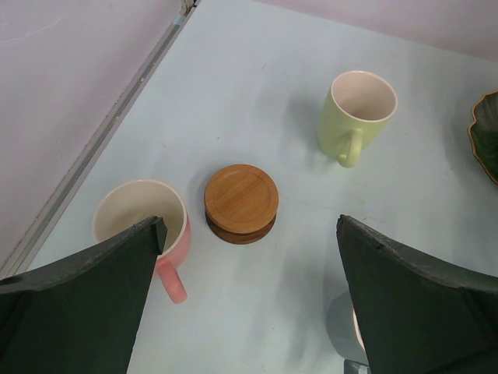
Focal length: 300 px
Would cropping away the right half of the photo leave the pink mug at pixel <137, 200> in it? Yes.
If the photo is flipped horizontally, on which side of the pink mug at pixel <137, 200> would the yellow-green mug at pixel <360, 104> appear: left or right? Left.
Compared with the yellow-green mug at pixel <360, 104>, does the pink mug at pixel <137, 200> have more room between it and the photo's bottom edge? No.
